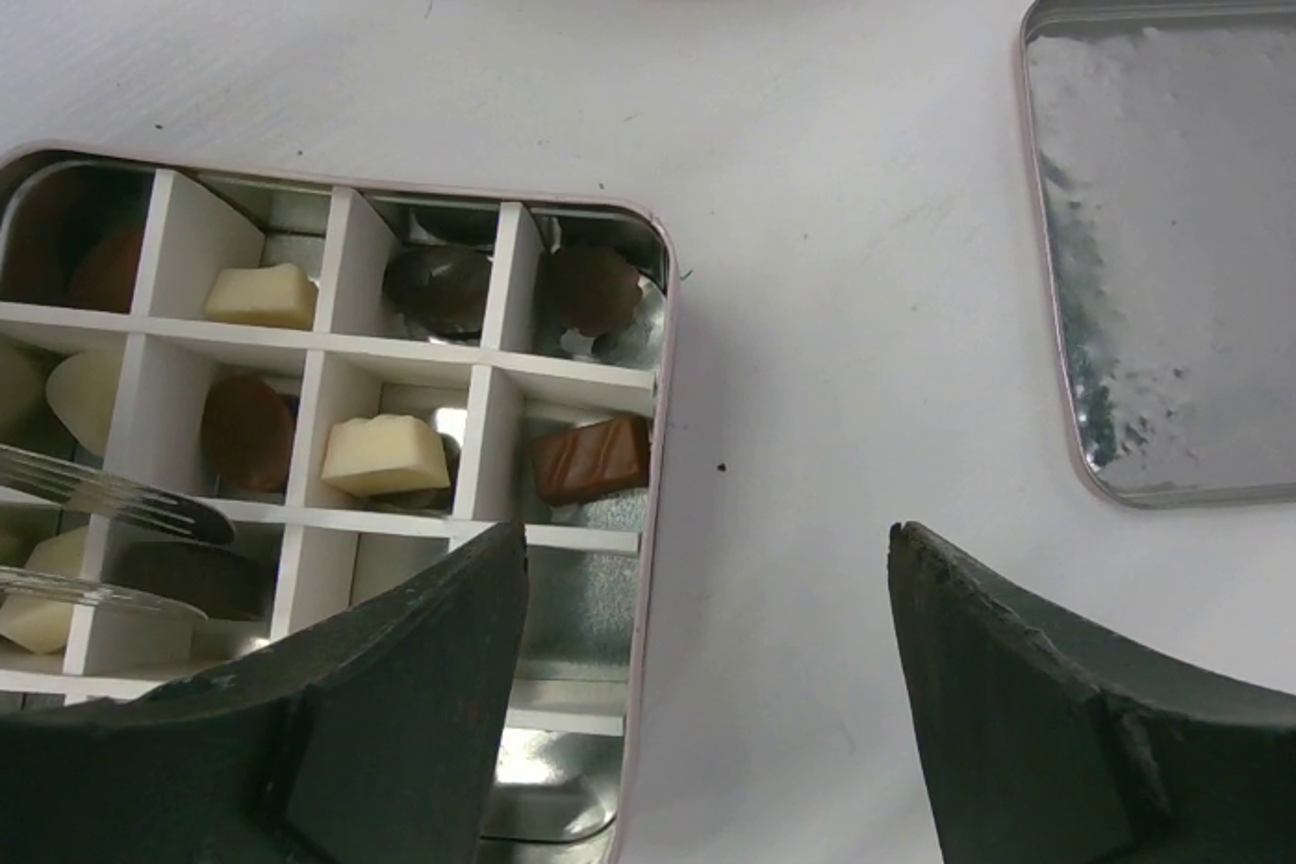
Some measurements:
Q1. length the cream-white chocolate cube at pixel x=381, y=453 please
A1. 3.0 cm

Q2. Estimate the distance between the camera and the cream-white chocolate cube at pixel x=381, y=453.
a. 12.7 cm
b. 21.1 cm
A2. b

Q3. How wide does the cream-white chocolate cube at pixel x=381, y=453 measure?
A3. 2.1 cm

